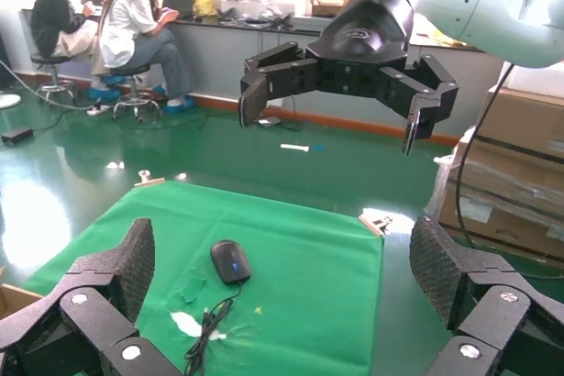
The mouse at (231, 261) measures 6 centimeters across.
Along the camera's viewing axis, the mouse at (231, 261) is 70 centimeters out.
